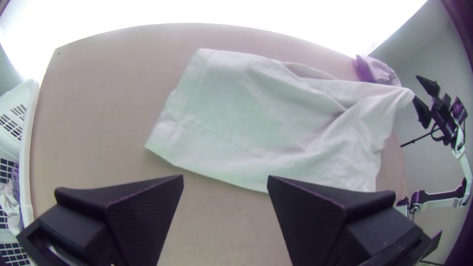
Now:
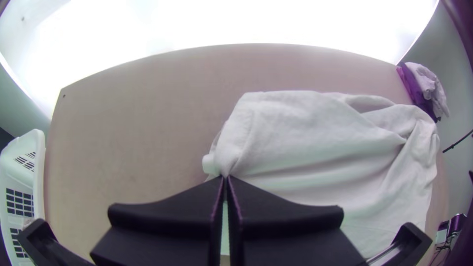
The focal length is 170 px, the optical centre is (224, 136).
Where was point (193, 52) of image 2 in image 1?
[169, 26]
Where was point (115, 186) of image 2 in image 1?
[100, 112]
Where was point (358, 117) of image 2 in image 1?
[291, 76]
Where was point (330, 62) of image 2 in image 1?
[278, 43]
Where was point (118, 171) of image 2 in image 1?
[104, 101]
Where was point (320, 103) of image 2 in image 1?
[256, 62]
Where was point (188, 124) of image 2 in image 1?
[160, 70]
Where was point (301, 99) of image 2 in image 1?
[242, 58]
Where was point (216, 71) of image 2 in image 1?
[184, 40]
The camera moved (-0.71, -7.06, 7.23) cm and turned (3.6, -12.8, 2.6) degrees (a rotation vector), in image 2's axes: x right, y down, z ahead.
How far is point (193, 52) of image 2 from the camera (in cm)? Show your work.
Same point in image 1: (169, 26)
Lens distortion: too large to triangulate
Depth by eye ≈ 24.1 cm
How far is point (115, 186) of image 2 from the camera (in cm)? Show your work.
Same point in image 1: (100, 112)
Lens distortion: too large to triangulate
Depth by eye ≈ 15.7 cm
